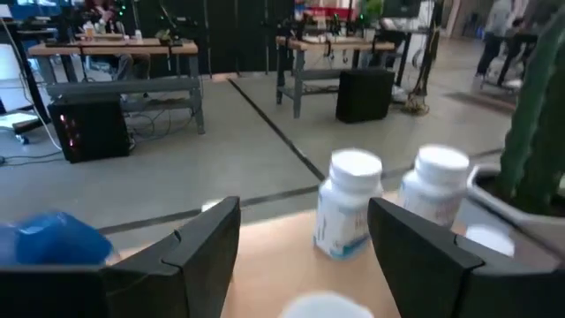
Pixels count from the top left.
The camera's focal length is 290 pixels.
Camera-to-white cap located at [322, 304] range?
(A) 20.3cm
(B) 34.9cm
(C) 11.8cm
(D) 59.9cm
C

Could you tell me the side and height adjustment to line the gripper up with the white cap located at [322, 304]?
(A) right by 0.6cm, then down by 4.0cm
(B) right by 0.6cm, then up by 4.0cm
A

